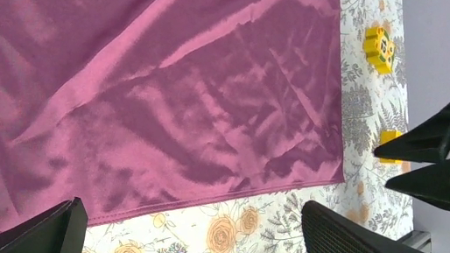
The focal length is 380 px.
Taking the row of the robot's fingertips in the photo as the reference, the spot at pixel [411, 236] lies below it.
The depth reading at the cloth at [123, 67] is 298 mm.
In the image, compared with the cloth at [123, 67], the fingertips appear lower.
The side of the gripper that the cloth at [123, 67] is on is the left.
